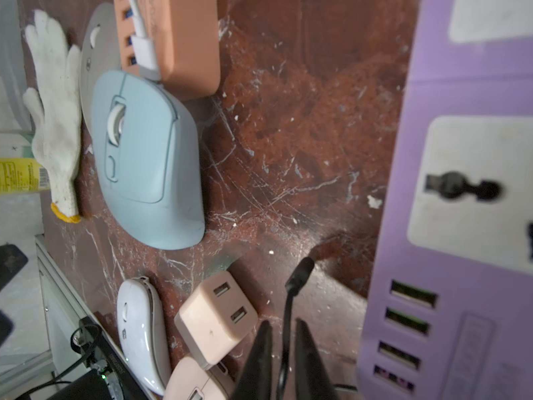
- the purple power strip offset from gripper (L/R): right by 5.8 centimeters
